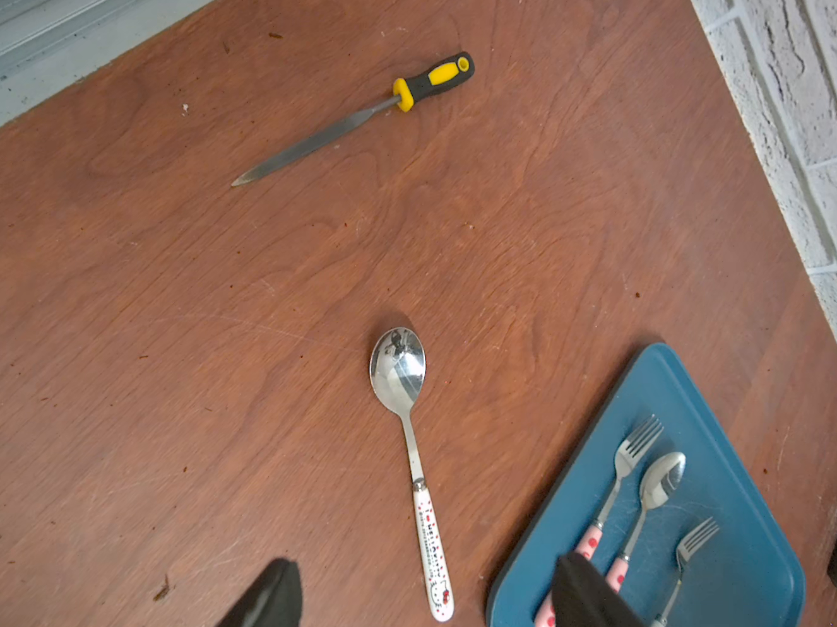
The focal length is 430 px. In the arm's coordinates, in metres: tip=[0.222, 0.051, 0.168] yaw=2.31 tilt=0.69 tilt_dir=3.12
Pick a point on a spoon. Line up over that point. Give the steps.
Spoon: at (399, 363)
Where the gripper would land: (288, 424)
Offset right in the image ~ 0.062 m
Offset up in the image ~ 0.030 m
Image right, in the arm's axes = (cos(yaw), sin(yaw)) = (cos(2.31), sin(2.31)) = (-0.674, 0.739)
Image up, in the arm's axes = (-sin(yaw), cos(yaw)) = (-0.739, -0.674)
Move = offset right * image right + offset up * image up = 0.062 * (-0.674, 0.739) + 0.030 * (-0.739, -0.674) = (-0.064, 0.026) m
New position = tip + move = (0.222, 0.051) + (-0.064, 0.026) = (0.158, 0.077) m
Length of the move = sqrt((-0.064)**2 + 0.026**2) = 0.069 m
Lined up already (within 0.02 m)? 0.069 >= 0.02, so no
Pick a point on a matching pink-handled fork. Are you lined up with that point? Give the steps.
Matching pink-handled fork: at (635, 445)
Where the gripper would land: (288, 424)
Offset right in the image ~ 0.285 m
Offset up in the image ~ -0.046 m
Image right, in the arm's axes = (cos(yaw), sin(yaw)) = (cos(2.31), sin(2.31)) = (-0.674, 0.739)
Image up, in the arm's axes = (-sin(yaw), cos(yaw)) = (-0.739, -0.674)
Move = offset right * image right + offset up * image up = 0.285 * (-0.674, 0.739) + (-0.046) * (-0.739, -0.674) = (-0.158, 0.242) m
New position = tip + move = (0.222, 0.051) + (-0.158, 0.242) = (0.064, 0.293) m
Length of the move = sqrt((-0.158)**2 + 0.242**2) = 0.289 m
Lined up (within 0.02 m)? 0.289 >= 0.02, so no
